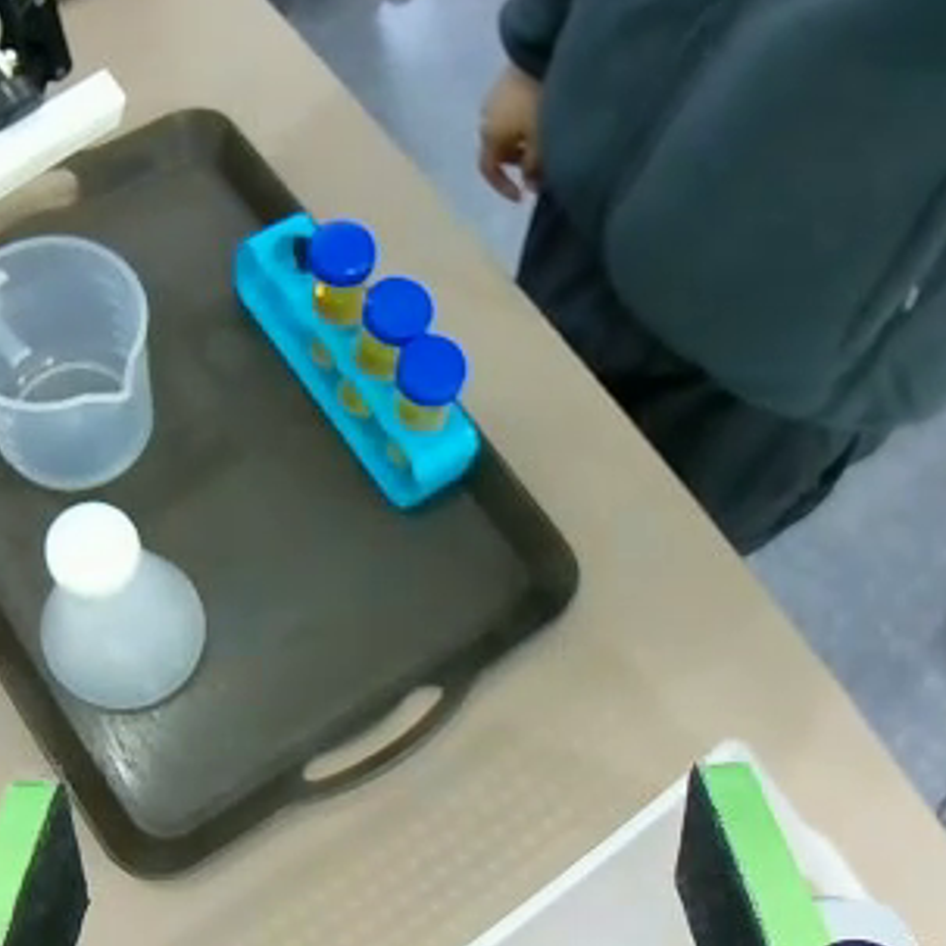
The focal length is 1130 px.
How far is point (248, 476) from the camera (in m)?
0.619
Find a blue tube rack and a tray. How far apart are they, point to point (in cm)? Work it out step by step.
Blue tube rack: pixel (413, 463), depth ≈ 57.5 cm
Tray: pixel (351, 604), depth ≈ 59.8 cm
Gap in the image plane ≈ 8.1 cm
Depth gap = 59.8 - 57.5 = 2.3 cm
Total distance = √(gap in the image plane² + depth gap²) = √(8.1² + 2.3²) = 8.4 cm
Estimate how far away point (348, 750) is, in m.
0.566
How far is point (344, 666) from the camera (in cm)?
58.4
